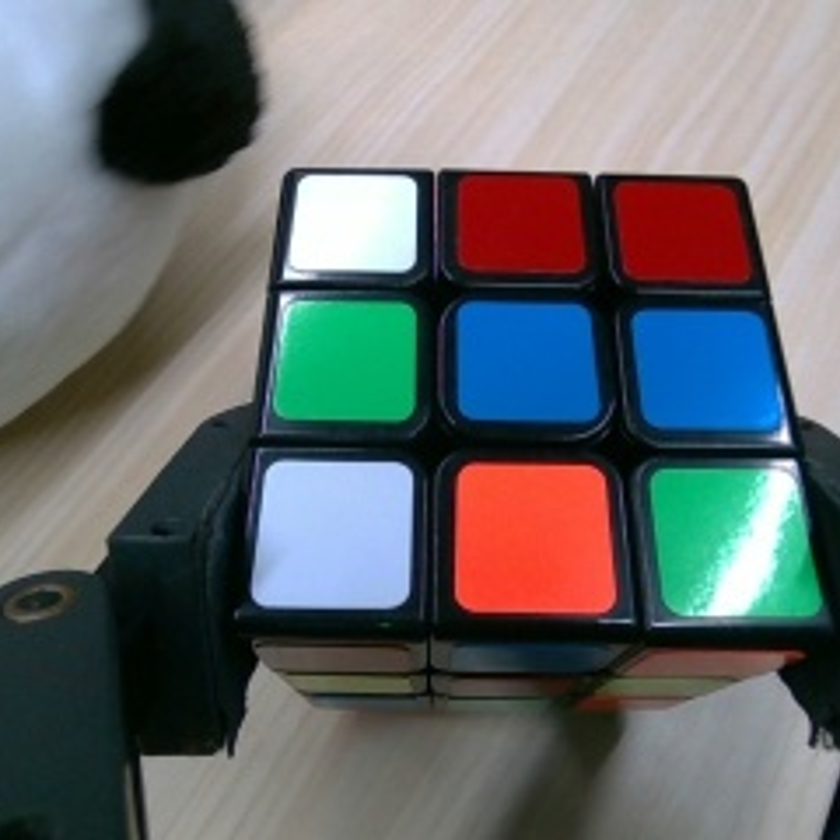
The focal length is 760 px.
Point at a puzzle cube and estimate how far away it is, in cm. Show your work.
Location: (530, 421)
Edge pixels: (260, 437), (795, 446)
Size in pixels = sqrt((795 - 260)**2 + (446 - 437)**2) = 535 px
Actual size ~ 5.2 cm
Distance = focal length * actual size / size in pixels = 760 * 5.2 / 535 = 7.4 cm
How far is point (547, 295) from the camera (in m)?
0.08
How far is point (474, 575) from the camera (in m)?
0.07
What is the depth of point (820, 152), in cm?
18.8
